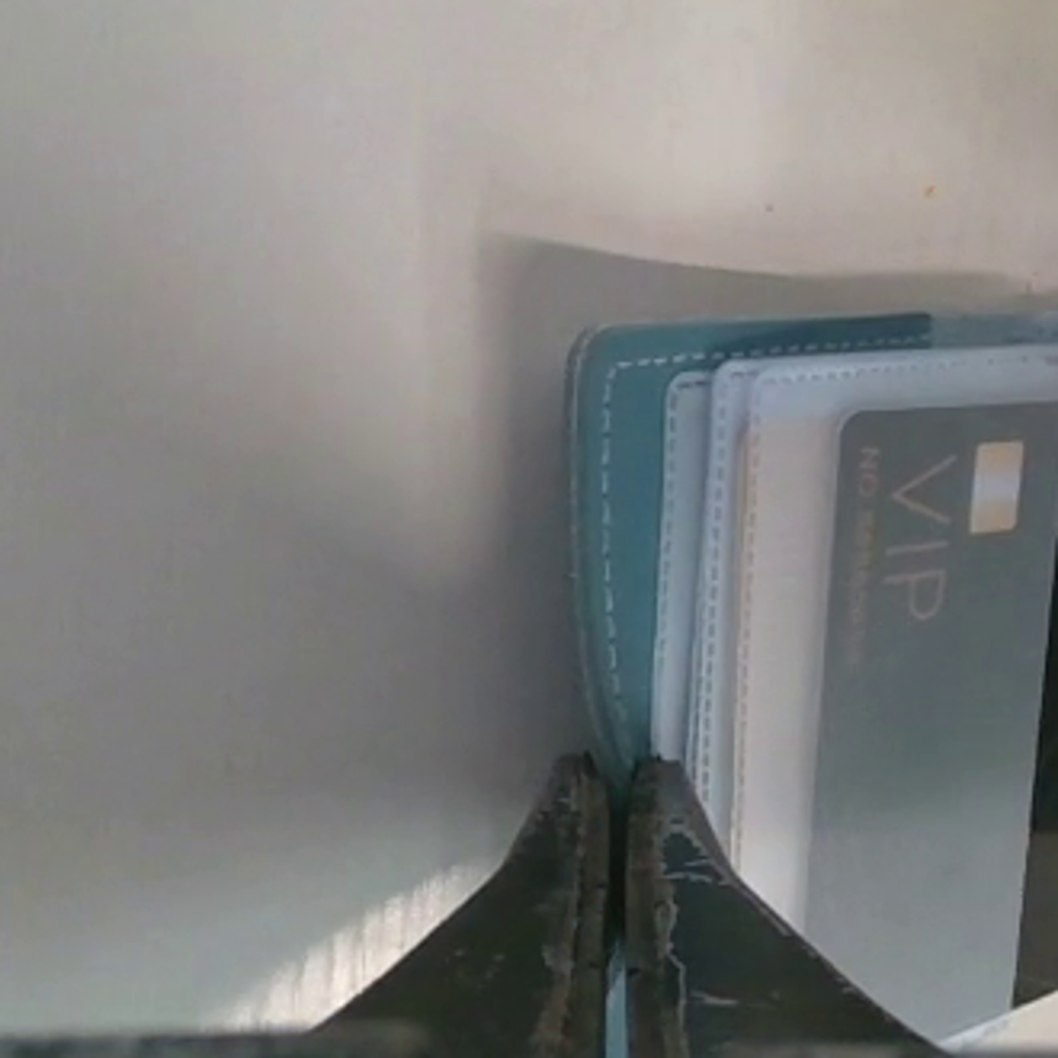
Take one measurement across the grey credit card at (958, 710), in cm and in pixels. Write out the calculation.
Actual size ≈ 7.4 cm
Opposite edges: (930, 962), (992, 408)
Size in pixels = √((992 − 930)² + (962 − 408)²) = 557 px
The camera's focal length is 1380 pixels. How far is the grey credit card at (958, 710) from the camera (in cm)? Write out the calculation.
Depth = focal length × actual size ÷ size in pixels = 1380 × 7.4 ÷ 557 = 18.3 cm
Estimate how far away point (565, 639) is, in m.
0.149
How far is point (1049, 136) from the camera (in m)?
0.178
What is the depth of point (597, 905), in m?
0.108
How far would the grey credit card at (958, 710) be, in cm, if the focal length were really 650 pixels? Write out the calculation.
Depth = focal length × actual size ÷ size in pixels = 650 × 7.4 ÷ 557 = 8.6 cm
